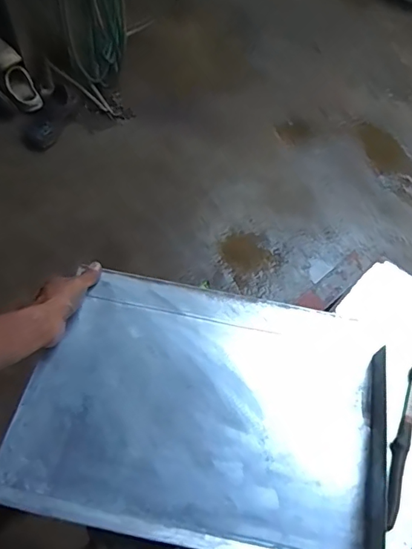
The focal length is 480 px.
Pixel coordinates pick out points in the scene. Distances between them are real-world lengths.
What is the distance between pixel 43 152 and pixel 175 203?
0.606 metres

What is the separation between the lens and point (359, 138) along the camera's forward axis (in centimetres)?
209.1

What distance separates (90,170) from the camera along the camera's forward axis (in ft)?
6.702

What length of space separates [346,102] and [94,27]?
1.160 metres

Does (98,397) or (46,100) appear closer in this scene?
(98,397)

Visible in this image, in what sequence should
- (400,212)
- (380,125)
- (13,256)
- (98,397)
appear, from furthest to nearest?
(380,125), (400,212), (13,256), (98,397)

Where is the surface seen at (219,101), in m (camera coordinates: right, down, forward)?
(0.060, -0.781, 2.117)

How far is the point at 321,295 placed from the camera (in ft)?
2.399

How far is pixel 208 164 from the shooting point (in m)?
2.069

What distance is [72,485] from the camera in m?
0.596

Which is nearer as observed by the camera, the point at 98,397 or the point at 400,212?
the point at 98,397

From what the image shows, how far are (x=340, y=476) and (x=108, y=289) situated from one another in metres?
0.403

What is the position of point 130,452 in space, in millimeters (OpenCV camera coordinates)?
(-94, 220, 619)

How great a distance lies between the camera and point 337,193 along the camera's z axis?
196.7 cm

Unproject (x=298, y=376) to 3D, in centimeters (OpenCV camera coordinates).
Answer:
(13.0, 14.1, 68.1)

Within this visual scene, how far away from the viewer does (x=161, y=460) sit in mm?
616

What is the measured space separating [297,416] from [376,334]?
6.95 inches

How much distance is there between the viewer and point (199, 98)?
212.4 cm

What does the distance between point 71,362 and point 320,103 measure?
185.8cm

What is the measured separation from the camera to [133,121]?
2.040 meters

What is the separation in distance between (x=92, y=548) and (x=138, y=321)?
89.5 centimetres

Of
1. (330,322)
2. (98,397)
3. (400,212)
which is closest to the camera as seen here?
(98,397)

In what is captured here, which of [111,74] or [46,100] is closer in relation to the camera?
[46,100]
